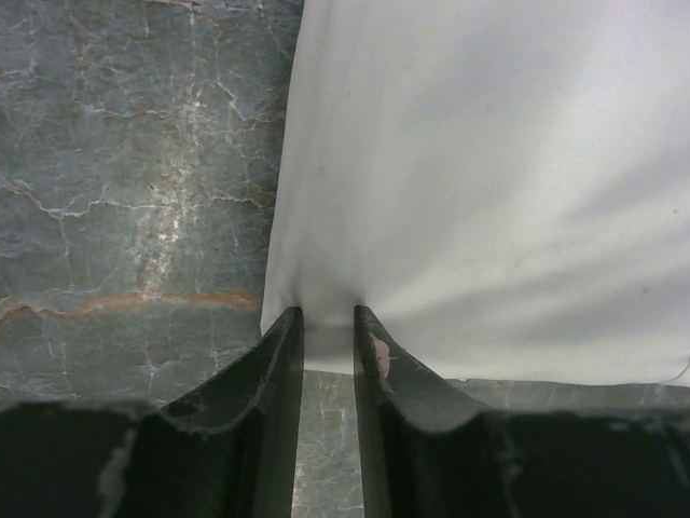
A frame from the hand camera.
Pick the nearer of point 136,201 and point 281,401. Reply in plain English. It's point 281,401.
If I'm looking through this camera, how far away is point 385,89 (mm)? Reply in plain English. About 129 millimeters from the camera.
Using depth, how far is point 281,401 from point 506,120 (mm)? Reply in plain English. My estimate is 101 millimeters.
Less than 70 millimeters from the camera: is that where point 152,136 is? No
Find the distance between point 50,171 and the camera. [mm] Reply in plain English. Roughly 129 millimeters.
